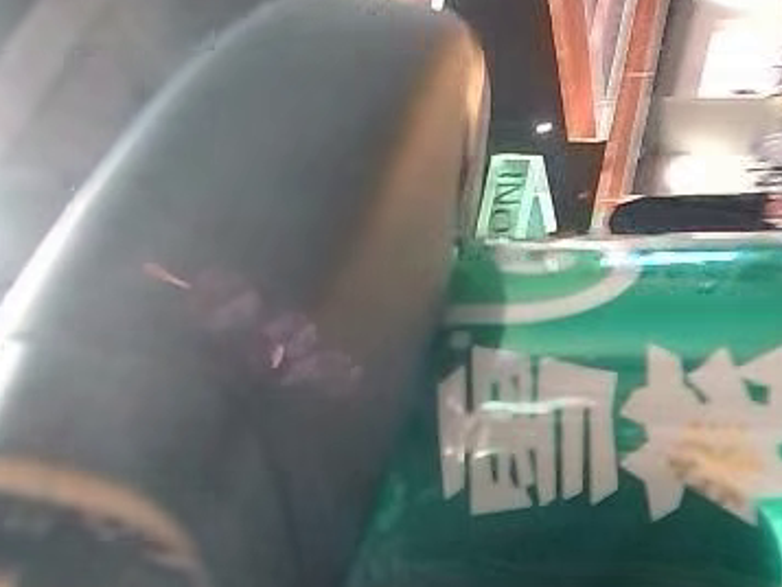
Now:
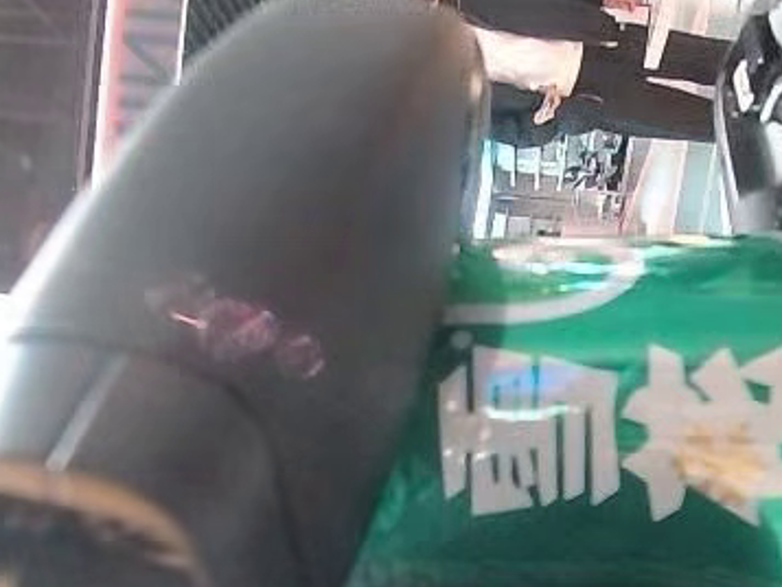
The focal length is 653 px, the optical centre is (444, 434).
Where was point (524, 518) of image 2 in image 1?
moved
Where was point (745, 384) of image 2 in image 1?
moved
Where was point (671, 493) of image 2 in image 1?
moved
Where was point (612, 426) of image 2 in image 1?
moved
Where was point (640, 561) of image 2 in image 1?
moved
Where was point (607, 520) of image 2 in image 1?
moved
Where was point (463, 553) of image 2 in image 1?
moved
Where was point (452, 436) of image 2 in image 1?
moved
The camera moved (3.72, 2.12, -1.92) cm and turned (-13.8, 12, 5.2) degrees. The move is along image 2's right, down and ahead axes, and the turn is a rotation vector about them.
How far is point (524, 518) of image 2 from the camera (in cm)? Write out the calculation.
Same point in image 1: it moved, so can't triangulate
Depth by eye ≈ 6.7 cm
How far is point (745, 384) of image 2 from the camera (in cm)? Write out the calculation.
Same point in image 1: it moved, so can't triangulate
Depth by eye ≈ 6.7 cm
